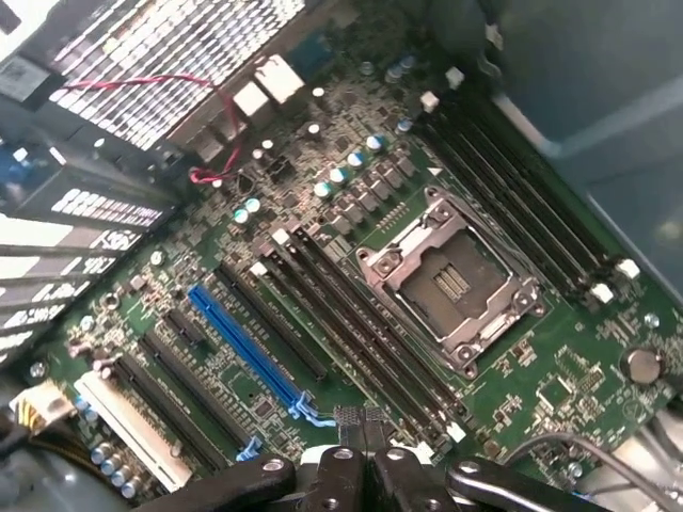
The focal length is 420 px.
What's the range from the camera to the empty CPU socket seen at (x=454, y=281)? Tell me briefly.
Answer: The z-distance from the camera to the empty CPU socket seen at (x=454, y=281) is 25.3 cm.
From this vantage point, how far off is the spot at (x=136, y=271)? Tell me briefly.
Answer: The spot at (x=136, y=271) appears at a camera distance of 25.6 cm.
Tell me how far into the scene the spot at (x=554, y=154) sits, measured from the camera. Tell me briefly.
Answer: The range from the camera to the spot at (x=554, y=154) is 24.6 cm.
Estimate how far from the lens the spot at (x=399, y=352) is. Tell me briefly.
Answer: From the lens, the spot at (x=399, y=352) is about 25.3 cm away.
